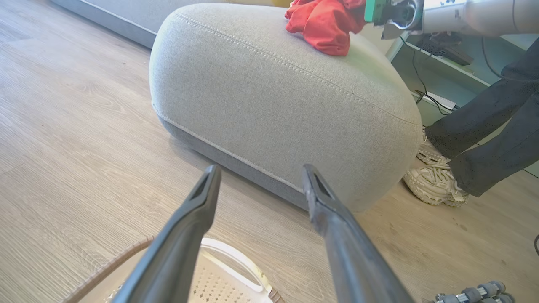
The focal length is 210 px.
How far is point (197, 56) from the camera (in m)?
0.384
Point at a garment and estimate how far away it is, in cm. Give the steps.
Location: (324, 19)
Endpoints: (286, 27), (362, 27)
Span in pixels = 362 - 286 = 76 px
Physical span ≈ 14.0 cm
Depth = focal length × physical span / span in pixels = 210 × 14.0 / 76 = 38.7 cm
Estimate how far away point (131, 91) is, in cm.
70.4
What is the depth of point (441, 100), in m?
1.411
